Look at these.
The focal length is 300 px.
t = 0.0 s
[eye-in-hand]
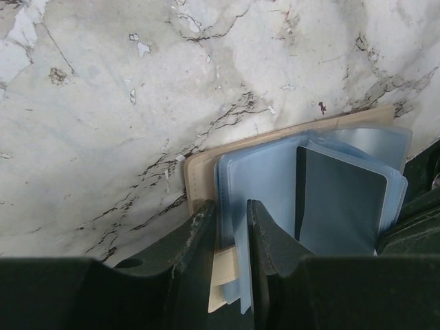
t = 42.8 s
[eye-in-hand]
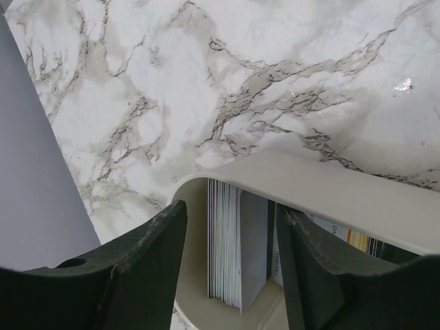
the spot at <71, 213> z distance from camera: 40.4 cm
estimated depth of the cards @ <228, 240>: 17.4 cm
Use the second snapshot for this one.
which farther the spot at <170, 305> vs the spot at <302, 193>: the spot at <302, 193>
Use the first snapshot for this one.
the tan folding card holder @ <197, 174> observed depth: 14.2 cm
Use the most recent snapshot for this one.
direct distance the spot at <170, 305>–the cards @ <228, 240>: 6.4 cm
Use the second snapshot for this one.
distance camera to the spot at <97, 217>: 36.5 cm
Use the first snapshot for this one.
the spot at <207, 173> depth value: 14.5 cm
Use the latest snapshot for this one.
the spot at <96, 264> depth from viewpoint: 7.3 cm
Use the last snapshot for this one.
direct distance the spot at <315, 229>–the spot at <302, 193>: 3.8 cm
